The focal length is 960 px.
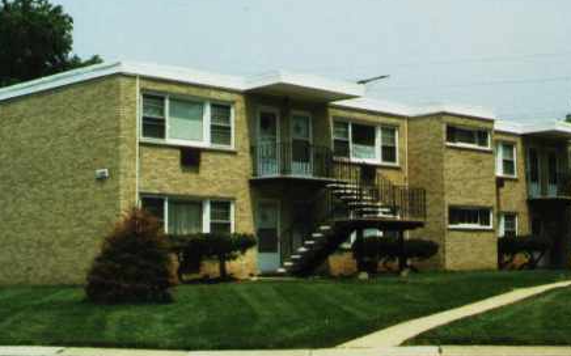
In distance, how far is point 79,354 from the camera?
556 inches

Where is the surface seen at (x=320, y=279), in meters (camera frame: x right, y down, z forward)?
(0.95, 2.78, 26.18)

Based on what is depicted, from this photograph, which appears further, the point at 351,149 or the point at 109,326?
the point at 351,149

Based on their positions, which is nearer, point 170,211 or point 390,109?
point 170,211

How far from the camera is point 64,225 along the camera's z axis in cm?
2617

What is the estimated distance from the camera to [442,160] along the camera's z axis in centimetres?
3345

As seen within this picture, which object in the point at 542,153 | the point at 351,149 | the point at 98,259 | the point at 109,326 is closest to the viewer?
the point at 109,326

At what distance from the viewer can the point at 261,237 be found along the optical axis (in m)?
29.0

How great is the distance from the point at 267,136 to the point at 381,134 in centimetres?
576

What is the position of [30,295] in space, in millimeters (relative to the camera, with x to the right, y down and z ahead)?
(-5893, 2713, 22363)

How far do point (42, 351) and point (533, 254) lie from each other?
27.7m

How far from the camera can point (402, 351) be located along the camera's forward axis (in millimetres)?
13539

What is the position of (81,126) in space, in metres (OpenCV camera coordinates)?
(-5.49, -1.40, 25.97)

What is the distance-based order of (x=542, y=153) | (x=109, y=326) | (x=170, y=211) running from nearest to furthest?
(x=109, y=326) < (x=170, y=211) < (x=542, y=153)

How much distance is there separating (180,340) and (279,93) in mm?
14915

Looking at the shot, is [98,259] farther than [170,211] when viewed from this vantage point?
No

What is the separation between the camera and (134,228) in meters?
19.8

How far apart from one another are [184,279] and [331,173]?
272 inches

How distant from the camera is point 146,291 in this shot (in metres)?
19.4

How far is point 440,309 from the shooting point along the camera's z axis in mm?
18199

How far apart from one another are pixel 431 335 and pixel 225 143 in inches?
551

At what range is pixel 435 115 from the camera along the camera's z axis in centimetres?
3385

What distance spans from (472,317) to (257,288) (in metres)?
6.97
